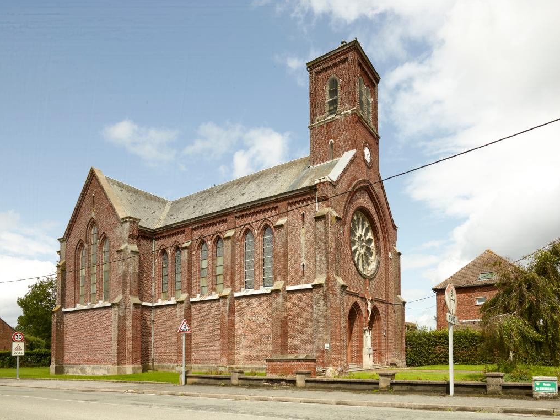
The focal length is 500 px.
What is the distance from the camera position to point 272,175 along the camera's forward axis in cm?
3269

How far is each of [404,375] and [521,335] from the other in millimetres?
6977

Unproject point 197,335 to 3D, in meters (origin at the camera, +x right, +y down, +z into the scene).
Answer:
(-5.08, 7.76, 30.85)

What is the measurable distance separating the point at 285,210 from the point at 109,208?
1425 cm

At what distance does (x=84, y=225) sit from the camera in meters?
37.0

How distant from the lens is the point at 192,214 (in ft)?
115

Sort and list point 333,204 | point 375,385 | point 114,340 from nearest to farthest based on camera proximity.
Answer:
1. point 375,385
2. point 333,204
3. point 114,340

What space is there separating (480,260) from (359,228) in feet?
64.0

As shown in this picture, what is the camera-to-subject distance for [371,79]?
109 ft

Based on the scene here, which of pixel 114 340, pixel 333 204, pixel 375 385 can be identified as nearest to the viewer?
pixel 375 385

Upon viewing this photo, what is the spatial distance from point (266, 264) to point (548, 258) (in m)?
14.7

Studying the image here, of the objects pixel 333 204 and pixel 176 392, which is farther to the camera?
pixel 333 204

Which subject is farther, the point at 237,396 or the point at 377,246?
the point at 377,246

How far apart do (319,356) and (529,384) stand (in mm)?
10841

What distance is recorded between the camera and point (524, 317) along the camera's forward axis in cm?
1809

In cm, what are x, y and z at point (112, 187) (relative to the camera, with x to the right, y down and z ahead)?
(-1230, -164, 3679)

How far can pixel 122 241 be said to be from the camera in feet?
110

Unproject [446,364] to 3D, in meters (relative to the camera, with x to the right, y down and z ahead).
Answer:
(10.98, 10.22, 33.06)

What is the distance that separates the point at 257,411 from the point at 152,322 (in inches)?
855

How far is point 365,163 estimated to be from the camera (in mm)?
30305

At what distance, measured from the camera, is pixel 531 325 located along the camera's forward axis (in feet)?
59.0

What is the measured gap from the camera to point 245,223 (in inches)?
1176

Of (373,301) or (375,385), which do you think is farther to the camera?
(373,301)
